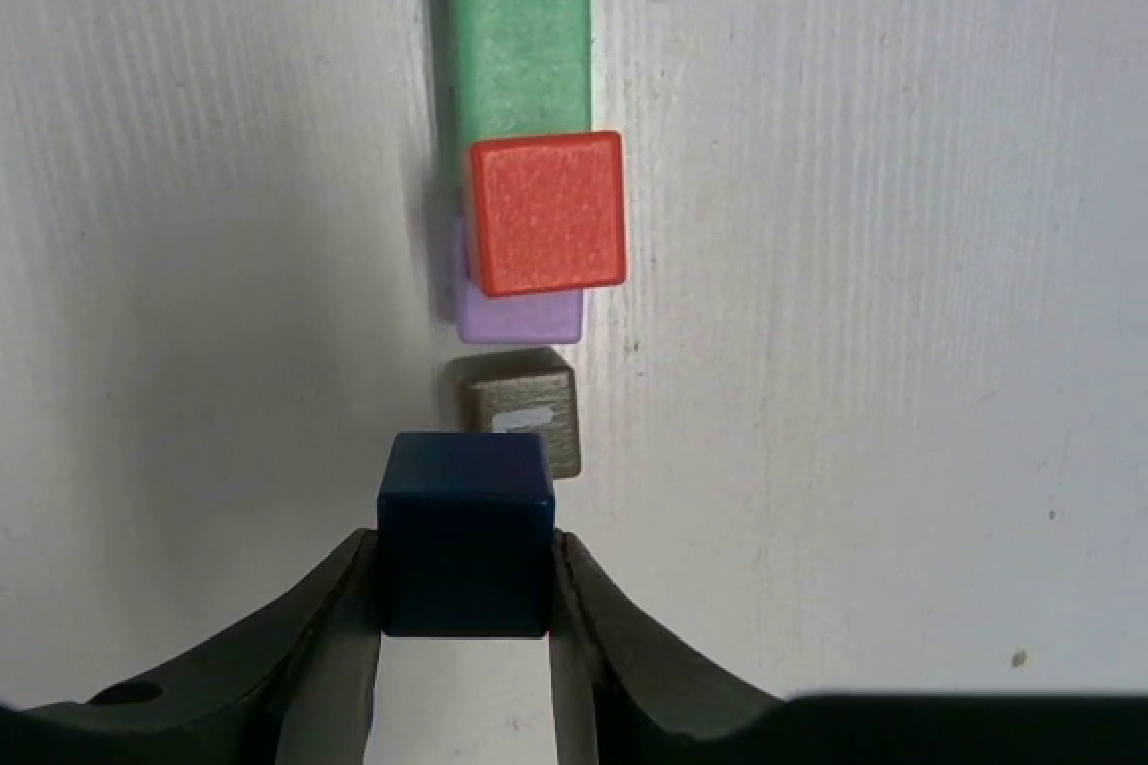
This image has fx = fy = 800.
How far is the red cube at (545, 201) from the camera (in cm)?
15.1
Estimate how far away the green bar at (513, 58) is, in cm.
17.9
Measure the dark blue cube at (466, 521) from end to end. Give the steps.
True size ≈ 3.9 cm
Endpoints: (466, 434), (466, 636)
Size in the image = 636 - 434 = 202 px
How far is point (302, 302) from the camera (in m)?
0.211
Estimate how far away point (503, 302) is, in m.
0.186
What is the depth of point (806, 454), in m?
0.243
